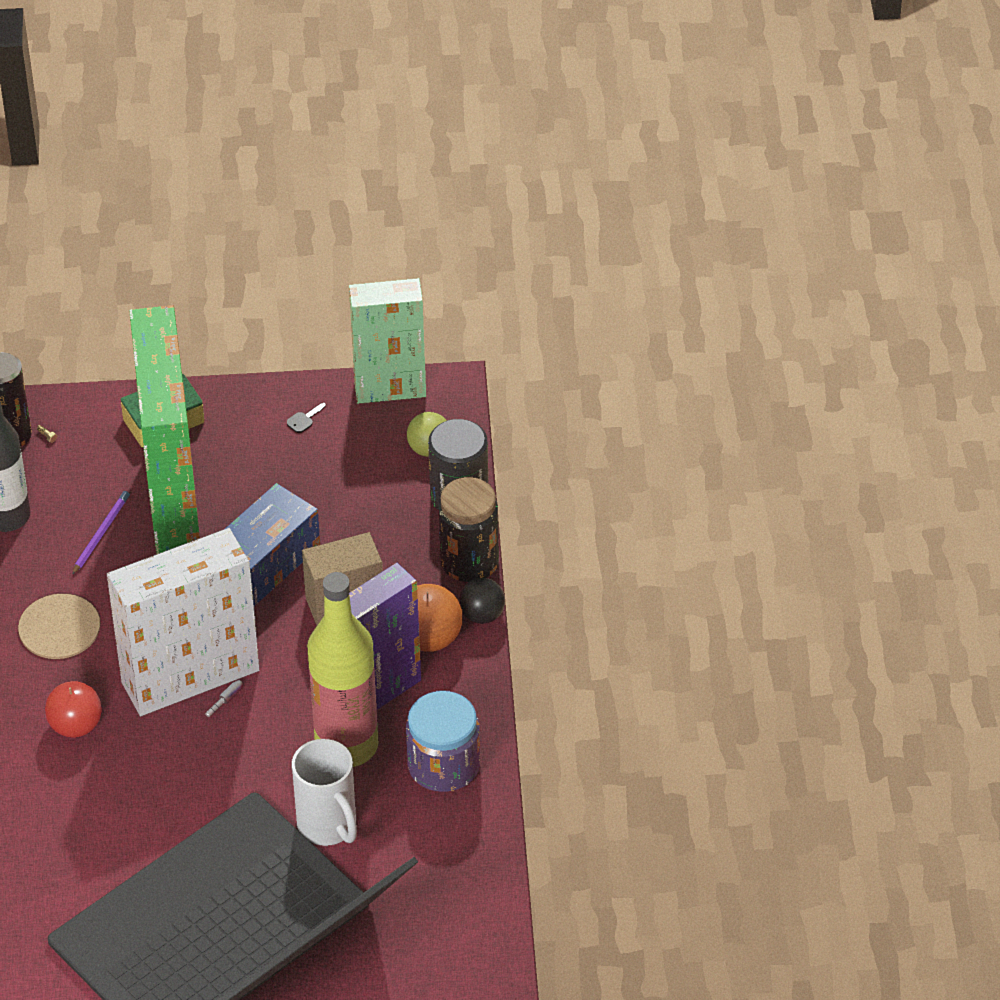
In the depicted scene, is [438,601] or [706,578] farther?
[706,578]

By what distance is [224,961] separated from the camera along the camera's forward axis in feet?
14.317

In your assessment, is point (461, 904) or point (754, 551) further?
point (754, 551)

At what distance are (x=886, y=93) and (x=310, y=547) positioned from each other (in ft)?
7.149

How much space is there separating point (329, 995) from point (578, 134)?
251.4 centimetres

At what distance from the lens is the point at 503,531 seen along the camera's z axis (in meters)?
5.954

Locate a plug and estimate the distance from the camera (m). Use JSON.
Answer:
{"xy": [226, 696], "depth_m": 4.616}

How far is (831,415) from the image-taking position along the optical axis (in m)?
6.107

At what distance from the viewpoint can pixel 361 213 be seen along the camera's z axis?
641.7 centimetres

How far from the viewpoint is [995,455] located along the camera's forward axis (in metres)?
6.047

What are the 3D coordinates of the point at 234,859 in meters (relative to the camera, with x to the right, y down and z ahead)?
(-0.310, 0.420, 4.458)

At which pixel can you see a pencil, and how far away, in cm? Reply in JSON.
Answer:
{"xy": [101, 531], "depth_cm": 479.4}

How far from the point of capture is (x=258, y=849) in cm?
446.7

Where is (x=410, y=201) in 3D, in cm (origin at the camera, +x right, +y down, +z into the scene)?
(-15.1, -50.3, 643.5)

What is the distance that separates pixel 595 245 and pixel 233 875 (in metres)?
2.155

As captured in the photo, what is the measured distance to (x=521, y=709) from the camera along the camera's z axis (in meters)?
5.724

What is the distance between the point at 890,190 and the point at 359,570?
2071 mm

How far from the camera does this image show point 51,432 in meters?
4.900

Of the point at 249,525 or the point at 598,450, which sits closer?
the point at 249,525
